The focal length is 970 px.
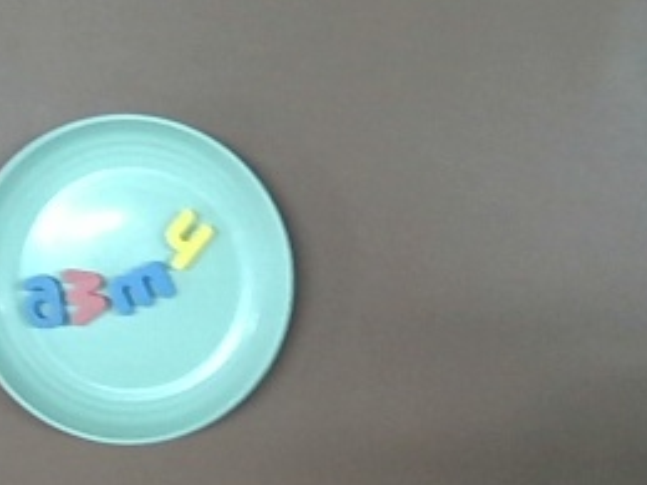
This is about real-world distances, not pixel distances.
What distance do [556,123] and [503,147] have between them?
0.04 m

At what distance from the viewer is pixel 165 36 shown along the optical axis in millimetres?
603

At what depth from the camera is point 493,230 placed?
0.63m

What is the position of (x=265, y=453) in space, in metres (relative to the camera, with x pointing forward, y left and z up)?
(0.613, 0.038, -0.137)

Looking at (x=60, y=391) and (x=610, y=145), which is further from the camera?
(x=610, y=145)

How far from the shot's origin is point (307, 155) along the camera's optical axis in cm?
61.4

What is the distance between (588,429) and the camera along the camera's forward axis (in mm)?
637

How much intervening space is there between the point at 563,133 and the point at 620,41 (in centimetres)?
6.6

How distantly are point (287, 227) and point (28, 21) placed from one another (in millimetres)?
202

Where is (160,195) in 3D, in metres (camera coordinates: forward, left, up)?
(0.597, 0.101, 0.029)

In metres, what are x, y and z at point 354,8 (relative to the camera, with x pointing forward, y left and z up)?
(0.617, -0.017, 0.141)

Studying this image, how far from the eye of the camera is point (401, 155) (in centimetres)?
62.1

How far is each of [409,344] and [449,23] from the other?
20.0 centimetres

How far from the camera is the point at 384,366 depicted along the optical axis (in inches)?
24.44

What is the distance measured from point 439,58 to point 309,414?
0.24 metres

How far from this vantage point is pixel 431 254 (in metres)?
0.62

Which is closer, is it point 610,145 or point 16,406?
point 16,406

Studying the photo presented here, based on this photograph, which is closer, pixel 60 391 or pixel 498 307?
pixel 60 391

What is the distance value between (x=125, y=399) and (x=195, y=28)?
0.23m

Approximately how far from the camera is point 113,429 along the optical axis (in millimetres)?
581

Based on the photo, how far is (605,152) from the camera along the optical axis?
636mm
